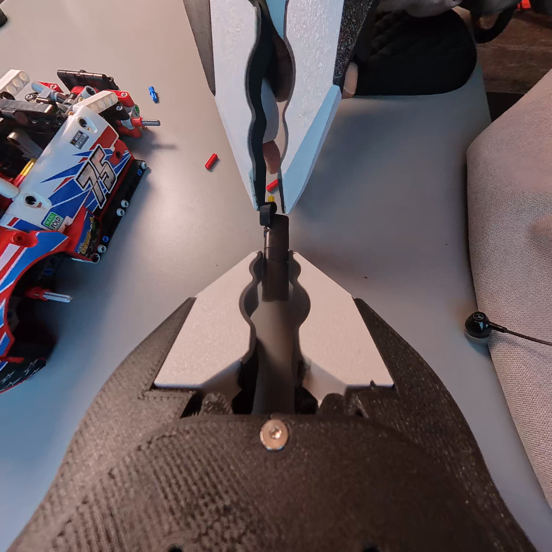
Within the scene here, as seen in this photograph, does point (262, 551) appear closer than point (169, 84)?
Yes

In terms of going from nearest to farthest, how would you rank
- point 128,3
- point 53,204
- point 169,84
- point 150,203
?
1. point 53,204
2. point 150,203
3. point 169,84
4. point 128,3

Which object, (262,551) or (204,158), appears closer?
(262,551)

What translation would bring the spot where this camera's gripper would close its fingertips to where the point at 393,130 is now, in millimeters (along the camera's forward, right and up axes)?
(57, 106, 117)

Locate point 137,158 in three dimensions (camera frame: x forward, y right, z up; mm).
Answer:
(204, -122, 104)

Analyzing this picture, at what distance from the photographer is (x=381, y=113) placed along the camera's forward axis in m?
0.217

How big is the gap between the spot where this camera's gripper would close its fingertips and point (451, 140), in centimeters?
19.3

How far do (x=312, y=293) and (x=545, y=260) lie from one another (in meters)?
0.137

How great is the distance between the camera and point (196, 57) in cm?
25.3

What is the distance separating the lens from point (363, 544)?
0.037 meters

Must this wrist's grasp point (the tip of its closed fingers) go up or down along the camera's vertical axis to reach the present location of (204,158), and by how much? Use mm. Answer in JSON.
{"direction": "up", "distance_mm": 89}

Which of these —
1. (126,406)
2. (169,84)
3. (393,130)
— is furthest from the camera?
(169,84)

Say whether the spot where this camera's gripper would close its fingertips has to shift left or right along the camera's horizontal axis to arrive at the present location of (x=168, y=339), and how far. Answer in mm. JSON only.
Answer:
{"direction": "left", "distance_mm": 36}

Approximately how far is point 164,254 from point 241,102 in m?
0.110

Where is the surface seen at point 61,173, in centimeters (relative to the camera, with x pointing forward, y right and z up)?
(14.5, -13.4, 6.4)

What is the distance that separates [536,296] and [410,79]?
214 mm

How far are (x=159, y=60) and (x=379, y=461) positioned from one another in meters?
0.371

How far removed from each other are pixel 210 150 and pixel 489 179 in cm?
21.6

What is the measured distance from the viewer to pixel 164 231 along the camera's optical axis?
177 millimetres

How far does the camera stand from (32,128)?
15.4 centimetres

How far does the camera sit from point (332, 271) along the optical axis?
16.4 centimetres

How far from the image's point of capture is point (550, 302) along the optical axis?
4.83 inches

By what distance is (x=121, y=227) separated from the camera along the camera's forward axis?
17.9 centimetres

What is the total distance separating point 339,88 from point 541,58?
83.94 inches

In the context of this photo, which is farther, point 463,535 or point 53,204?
point 53,204

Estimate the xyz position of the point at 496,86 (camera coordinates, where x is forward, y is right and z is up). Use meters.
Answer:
(1.202, 1.144, 0.983)

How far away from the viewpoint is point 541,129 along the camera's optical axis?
14.7 cm
